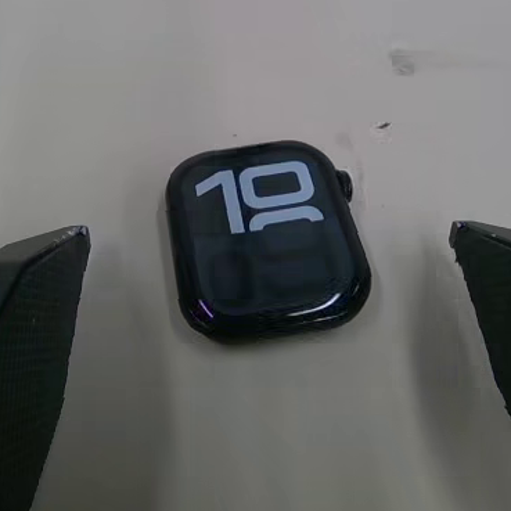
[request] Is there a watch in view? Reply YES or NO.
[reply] YES
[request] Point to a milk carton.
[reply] No milk carton in view, so I can't say.
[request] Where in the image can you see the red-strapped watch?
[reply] The camera can't see the red-strapped watch from here.
